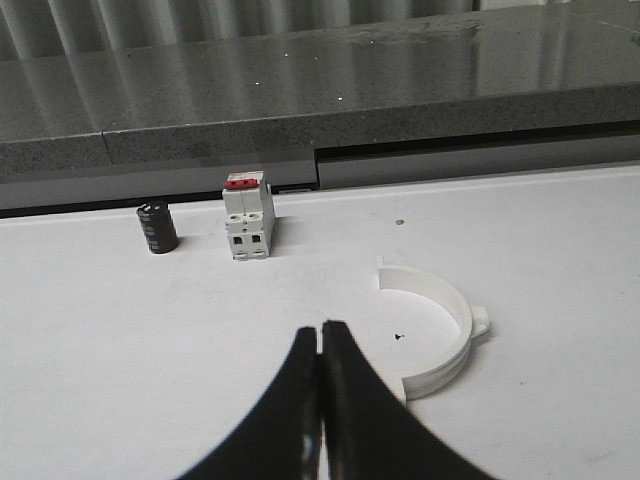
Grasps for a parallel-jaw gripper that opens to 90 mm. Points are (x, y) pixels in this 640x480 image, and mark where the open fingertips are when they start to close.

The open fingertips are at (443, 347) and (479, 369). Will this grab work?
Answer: Yes

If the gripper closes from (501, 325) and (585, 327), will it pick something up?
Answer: No

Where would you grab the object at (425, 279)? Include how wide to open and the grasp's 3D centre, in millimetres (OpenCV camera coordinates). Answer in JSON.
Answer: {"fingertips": [[442, 327], [500, 324]], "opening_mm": 40, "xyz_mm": [112, 70, 358]}

